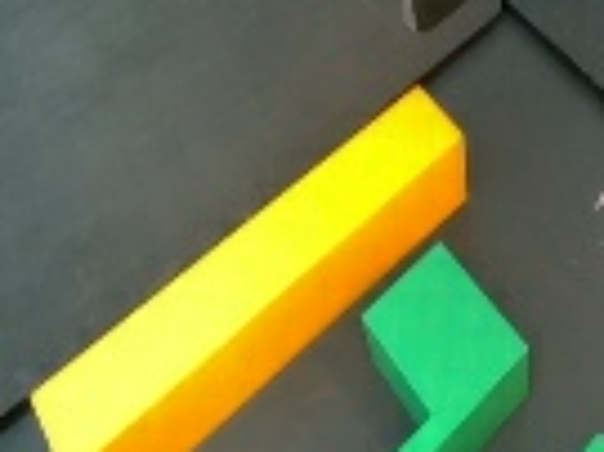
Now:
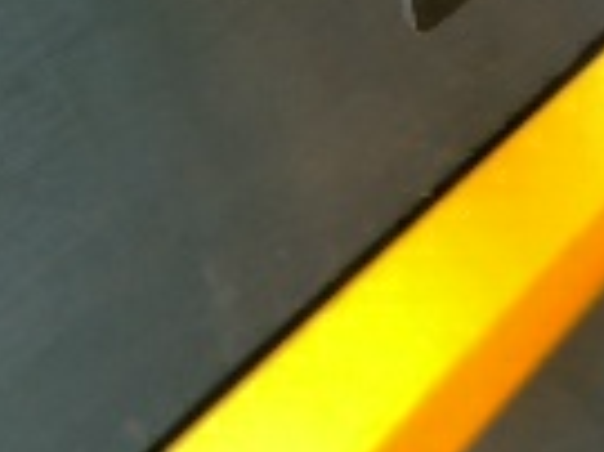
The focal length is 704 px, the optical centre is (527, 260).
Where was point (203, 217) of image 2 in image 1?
[74, 233]
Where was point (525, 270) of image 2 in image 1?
[282, 280]
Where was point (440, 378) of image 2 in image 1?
[212, 350]
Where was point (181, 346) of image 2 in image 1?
[57, 322]
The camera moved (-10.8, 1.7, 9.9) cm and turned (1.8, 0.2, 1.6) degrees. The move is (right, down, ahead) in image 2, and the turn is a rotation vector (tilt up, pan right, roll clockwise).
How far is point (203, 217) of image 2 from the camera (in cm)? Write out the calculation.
Same point in image 1: (74, 233)
Lens distortion: small, but non-square pixels can throw off triangulation
Depth by eye ≈ 22.0 cm
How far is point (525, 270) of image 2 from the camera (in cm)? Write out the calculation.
Same point in image 1: (282, 280)
Lens distortion: small
With the camera's turn undone = (282, 280) rotated by (-1.8, -0.2, -1.6) degrees = (280, 309)
Shift in x = 280 − 525 = -245 px
Pixels from centre = 280 − 527 = -247 px
Depth = (focal length × move right − pixels from centre × move ahead) / shift = (704 × (-10.8) − (-247) × 9.9) / (-245) = (-7603.2 − (-2445.3)) / (-245) = -5157.9 / (-245) = 21.1 cm
